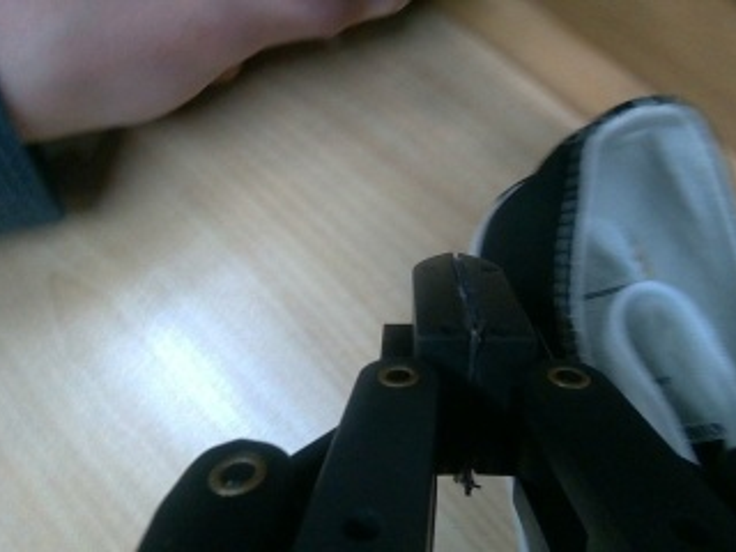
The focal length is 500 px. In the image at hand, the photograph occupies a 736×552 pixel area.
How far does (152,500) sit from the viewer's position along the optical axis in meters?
0.173

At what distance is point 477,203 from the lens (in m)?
0.182

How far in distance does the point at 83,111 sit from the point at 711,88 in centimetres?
21.4

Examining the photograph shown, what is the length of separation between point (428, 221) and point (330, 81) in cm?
7.2

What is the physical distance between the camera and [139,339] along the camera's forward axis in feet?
0.612

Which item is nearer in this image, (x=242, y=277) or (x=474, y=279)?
(x=474, y=279)

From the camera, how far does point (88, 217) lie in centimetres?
20.1

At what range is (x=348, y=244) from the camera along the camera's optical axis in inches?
7.28

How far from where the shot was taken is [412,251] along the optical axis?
18.1 cm

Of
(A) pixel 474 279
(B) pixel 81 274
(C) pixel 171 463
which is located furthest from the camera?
(B) pixel 81 274

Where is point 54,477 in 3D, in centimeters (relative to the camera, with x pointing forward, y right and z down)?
(17.9, -10.7, 6.9)

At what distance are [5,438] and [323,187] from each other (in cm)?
14.3

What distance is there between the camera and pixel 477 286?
0.314 ft

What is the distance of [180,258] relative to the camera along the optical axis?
19.2cm

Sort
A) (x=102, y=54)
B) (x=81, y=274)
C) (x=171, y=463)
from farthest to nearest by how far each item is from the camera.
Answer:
(x=81, y=274), (x=171, y=463), (x=102, y=54)

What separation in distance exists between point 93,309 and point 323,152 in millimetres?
103

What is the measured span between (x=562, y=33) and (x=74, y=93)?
16.9cm

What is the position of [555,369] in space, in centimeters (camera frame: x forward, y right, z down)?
(7.4, 2.9, 1.4)

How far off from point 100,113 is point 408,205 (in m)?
0.102

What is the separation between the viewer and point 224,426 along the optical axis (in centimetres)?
17.5

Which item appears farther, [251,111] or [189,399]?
[251,111]

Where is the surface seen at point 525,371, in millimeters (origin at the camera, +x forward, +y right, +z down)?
(76, 24, 15)

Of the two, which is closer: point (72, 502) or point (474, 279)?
point (474, 279)
